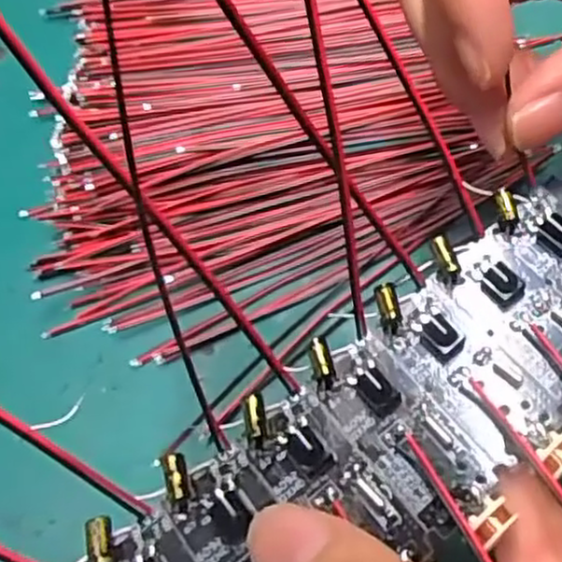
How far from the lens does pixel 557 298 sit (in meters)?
0.13

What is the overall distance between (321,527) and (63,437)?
0.11 meters

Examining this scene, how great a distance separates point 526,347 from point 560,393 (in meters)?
0.01

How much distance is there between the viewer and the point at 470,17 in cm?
12.0

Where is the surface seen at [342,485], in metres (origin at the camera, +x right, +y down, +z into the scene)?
(0.011, 0.035, 0.127)

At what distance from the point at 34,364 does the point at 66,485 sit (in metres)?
0.04

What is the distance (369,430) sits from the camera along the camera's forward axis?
0.425 ft

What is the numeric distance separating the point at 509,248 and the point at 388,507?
2.14 inches

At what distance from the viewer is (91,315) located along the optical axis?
0.21m

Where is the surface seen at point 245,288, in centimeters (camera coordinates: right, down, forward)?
(-0.9, 0.1, 21.2)

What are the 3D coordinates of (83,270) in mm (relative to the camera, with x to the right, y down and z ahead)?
(-54, -4, 217)

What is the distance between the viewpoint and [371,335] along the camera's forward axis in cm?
13.8

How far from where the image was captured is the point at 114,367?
0.680 feet

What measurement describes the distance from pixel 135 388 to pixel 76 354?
20 mm

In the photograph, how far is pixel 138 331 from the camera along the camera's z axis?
210 mm

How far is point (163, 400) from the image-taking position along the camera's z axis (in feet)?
0.66

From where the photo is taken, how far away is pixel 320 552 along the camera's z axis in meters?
0.11
